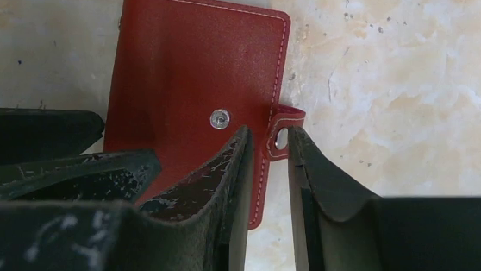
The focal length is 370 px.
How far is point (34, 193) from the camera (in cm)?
10.4
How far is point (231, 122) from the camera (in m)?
0.169
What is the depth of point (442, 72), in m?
0.217
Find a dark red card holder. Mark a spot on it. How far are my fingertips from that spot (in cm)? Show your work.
Where the fingertips would meet: at (271, 132), depth ≈ 14.9 cm
Dark red card holder: at (201, 50), depth ≈ 16.4 cm
Forward = object depth - fingertip depth = 16.4 - 14.9 = 1.5 cm
Right of the fingertips ≈ -3.1 cm
Down from the fingertips ≈ -3.4 cm
Straight-line distance = √(forward² + right² + down²) = √(1.5² + (-3.1)² + (-3.4)²) = 4.8 cm
